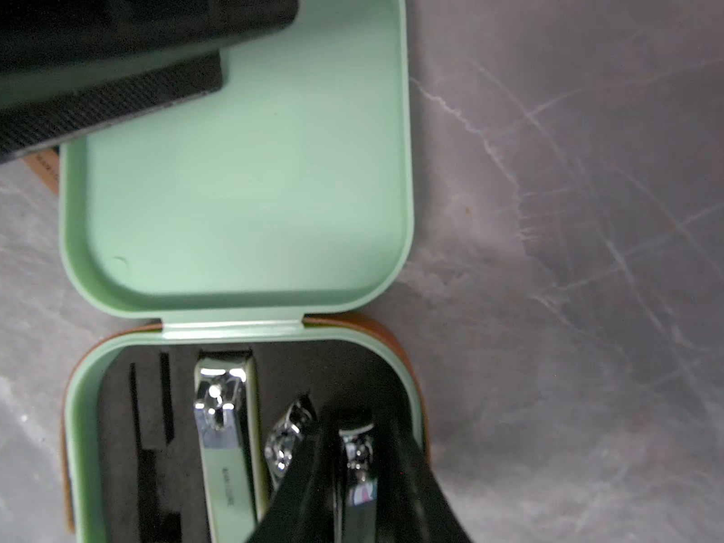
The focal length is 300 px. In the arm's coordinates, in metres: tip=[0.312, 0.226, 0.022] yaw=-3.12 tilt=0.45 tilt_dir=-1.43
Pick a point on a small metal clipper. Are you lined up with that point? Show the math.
Small metal clipper: pixel (357, 451)
Spot straight below the gripper: (343, 440)
Error right in the picture ≈ 0.005 m
Error up in the picture ≈ 0.000 m
Picture right, in the arm's axes = (cos(yaw), sin(yaw)) = (cos(-3.12), sin(-3.12)) = (-1.000, -0.022)
Picture up, in the arm's axes = (-sin(yaw), cos(yaw)) = (0.022, -1.000)
Move = error right × picture right + error up × picture up = 0.005 × (-1.000, -0.022) + 0.000 × (0.022, -1.000) = (-0.005, 0.000) m
Goal = tip + move = (0.312, 0.226) + (-0.005, 0.000) = (0.307, 0.226) m
Length of the move = √((-0.005)² + 0.000²) = 0.005 m
Lined up (within 0.02 m)? 0.005 < 0.02, so yes
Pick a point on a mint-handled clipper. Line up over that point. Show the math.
Mint-handled clipper: pixel (226, 446)
Spot straight below the gripper: (343, 440)
Error right in the picture ≈ -0.038 m
Error up in the picture ≈ -0.004 m
Picture right, in the arm's axes = (cos(yaw), sin(yaw)) = (cos(-3.12), sin(-3.12)) = (-1.000, -0.022)
Picture up, in the arm's axes = (-sin(yaw), cos(yaw)) = (0.022, -1.000)
Move = error right × picture right + error up × picture up = -0.038 × (-1.000, -0.022) + (-0.004) × (0.022, -1.000) = (0.038, 0.005) m
Goal = tip + move = (0.312, 0.226) + (0.038, 0.005) = (0.350, 0.231) m
Length of the move = √(0.038² + 0.005²) = 0.038 m
Already lined up (within 0.02 m)? 0.038 ≥ 0.02, so no
